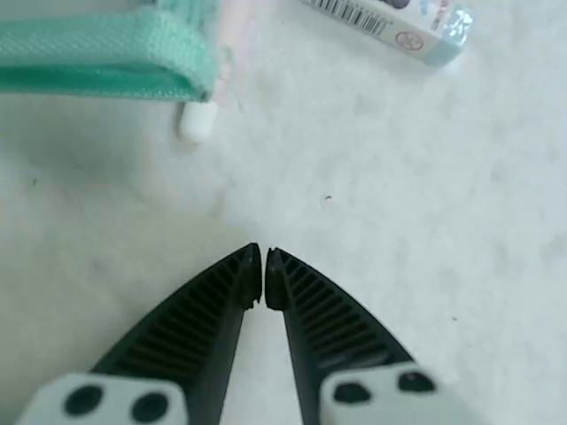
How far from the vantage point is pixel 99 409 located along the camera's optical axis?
69 millimetres

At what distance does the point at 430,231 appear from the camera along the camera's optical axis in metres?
0.172

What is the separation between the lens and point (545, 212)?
18.1cm

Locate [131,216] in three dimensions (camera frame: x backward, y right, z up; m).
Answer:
(-0.156, -0.063, -0.001)

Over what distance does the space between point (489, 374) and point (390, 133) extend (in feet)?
0.361

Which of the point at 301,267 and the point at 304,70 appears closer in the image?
the point at 301,267

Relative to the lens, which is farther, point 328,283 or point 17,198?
point 17,198

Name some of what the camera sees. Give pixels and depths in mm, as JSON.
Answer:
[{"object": "barcode-labelled packet", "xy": [390, 21], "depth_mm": 170}]

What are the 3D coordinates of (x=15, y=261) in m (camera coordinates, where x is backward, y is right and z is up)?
(-0.150, -0.103, -0.018)

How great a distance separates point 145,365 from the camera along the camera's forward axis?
0.085 metres

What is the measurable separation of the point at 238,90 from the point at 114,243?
3.16 inches

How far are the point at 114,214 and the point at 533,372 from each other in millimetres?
184

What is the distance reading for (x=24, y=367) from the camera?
14.8 centimetres

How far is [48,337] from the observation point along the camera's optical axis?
0.482 feet

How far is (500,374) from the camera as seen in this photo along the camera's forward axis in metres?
0.167

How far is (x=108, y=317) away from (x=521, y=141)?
191mm

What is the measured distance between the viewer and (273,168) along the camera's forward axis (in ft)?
0.551
